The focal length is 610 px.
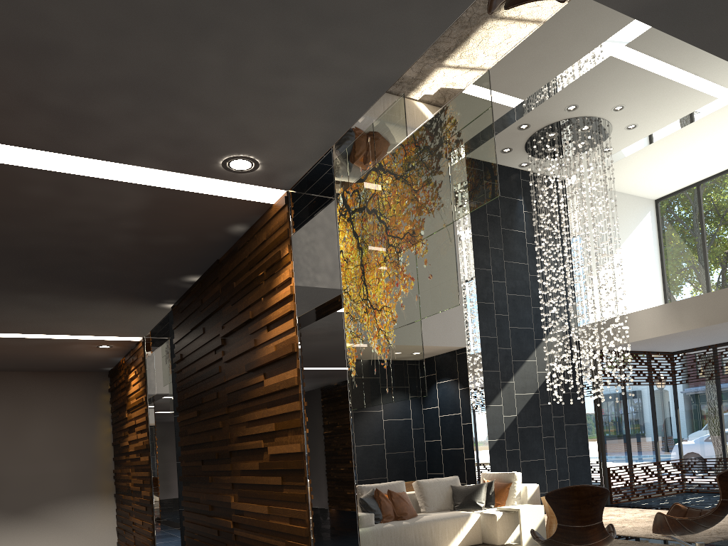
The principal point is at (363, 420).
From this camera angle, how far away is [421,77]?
250 cm

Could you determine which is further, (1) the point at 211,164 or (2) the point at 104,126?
(1) the point at 211,164

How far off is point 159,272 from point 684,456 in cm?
1098

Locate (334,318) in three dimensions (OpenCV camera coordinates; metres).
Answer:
(-0.17, -0.60, 3.58)

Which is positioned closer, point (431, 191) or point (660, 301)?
point (431, 191)

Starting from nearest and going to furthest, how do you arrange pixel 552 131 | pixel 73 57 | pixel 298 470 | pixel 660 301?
1. pixel 73 57
2. pixel 298 470
3. pixel 552 131
4. pixel 660 301

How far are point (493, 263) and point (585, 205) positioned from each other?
5.44 ft

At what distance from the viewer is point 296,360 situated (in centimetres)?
344

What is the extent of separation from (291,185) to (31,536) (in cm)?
769

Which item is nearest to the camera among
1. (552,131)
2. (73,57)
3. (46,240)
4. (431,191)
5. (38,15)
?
(38,15)

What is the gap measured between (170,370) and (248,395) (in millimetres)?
3647

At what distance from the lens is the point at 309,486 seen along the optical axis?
341 cm

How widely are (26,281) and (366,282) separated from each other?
2686 millimetres

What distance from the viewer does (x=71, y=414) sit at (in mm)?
9321

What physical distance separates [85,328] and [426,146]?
416 centimetres

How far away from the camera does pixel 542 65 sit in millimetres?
7685

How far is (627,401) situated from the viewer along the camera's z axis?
37.9 ft

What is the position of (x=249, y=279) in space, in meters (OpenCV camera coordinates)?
(-0.75, -0.92, 4.00)

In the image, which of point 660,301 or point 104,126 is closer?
point 104,126

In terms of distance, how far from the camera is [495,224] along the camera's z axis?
10.2 meters

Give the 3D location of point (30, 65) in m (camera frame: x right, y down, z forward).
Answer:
(-1.23, -1.31, 2.26)

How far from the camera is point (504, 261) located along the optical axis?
403 inches

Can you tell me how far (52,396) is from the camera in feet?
30.2
